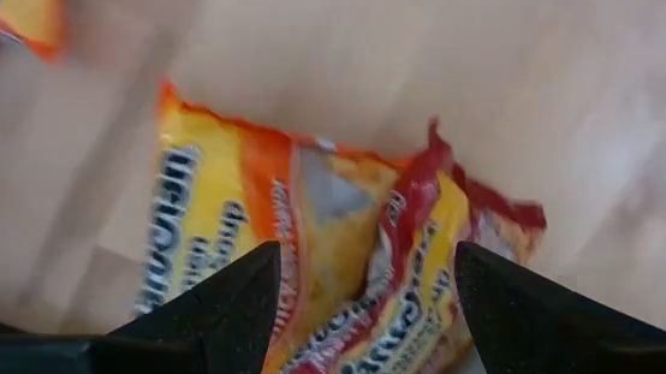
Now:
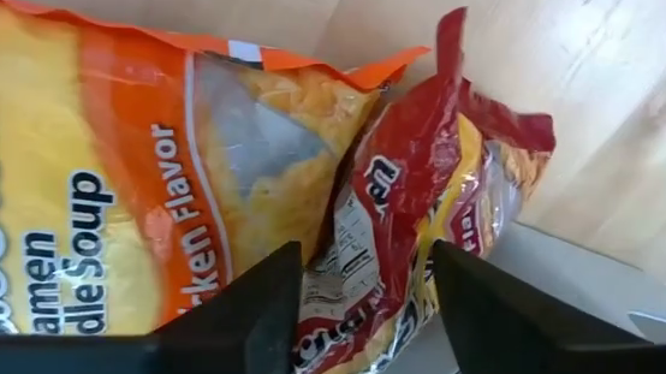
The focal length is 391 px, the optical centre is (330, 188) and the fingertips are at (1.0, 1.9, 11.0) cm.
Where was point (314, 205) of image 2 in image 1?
[363, 246]
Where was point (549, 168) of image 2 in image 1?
[547, 244]
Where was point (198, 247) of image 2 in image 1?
[288, 259]
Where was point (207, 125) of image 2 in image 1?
[302, 182]
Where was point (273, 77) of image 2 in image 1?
[342, 159]
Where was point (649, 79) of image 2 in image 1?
[619, 186]
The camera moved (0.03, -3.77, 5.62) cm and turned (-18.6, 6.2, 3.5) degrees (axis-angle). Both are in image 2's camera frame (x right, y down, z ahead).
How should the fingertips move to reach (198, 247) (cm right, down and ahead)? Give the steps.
Match in image 1: (288, 259)
Lens distortion: small
With the camera's turn undone = (288, 259) rotated by (18.6, -6.2, -3.5) degrees = (245, 135)
Shift in y = 135 − 247 = -112 px
Pixels from centre = 135 − 188 = -53 px
Depth = (focal length × move down − pixels from centre × move ahead) ÷ shift = (391 × (-3.77) − (-53) × 5.62) ÷ (-112) = (-1474.07 − (-297.86)) ÷ (-112) = -1176.21 ÷ (-112) = 10.5 cm
Right of the camera = (x − centre x) × depth ÷ focal length = (198 − 330) × 10.5 ÷ 391 = -3.5 cm
Down from the camera = (y − centre y) × depth ÷ focal length = (247 − 188) × 10.5 ÷ 391 = 1.6 cm
From the fingertips = (right, down, depth) − fingertips = (-3.5, 1.6, 10.5) − (1.0, 1.9, 11.0) = (-4.5, -0.3, -0.5) cm
Is that point where the fingertips would close? maybe
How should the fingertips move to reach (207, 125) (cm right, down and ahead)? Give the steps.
Match in image 1: (302, 182)
Lens distortion: small
With the camera's turn undone = (302, 182) rotated by (18.6, -6.2, -3.5) degrees = (251, 52)
Shift in y = 52 − 125 = -73 px
Pixels from centre = 52 − 188 = -136 px
Depth = (focal length × move down − pixels from centre × move ahead) ÷ shift = (391 × (-3.77) − (-136) × 5.62) ÷ (-73) = (-1474.07 − (-764.32)) ÷ (-73) = -709.75 ÷ (-73) = 9.7 cm
Right of the camera = (x − centre x) × depth ÷ focal length = (207 − 330) × 9.7 ÷ 391 = -3.1 cm
Down from the camera = (y − centre y) × depth ÷ focal length = (125 − 188) × 9.7 ÷ 391 = -1.6 cm
From the fingertips = (right, down, depth) − fingertips = (-3.1, -1.6, 9.7) − (1.0, 1.9, 11.0) = (-4.1, -3.5, -1.3) cm
Is that point where the fingertips would close? no
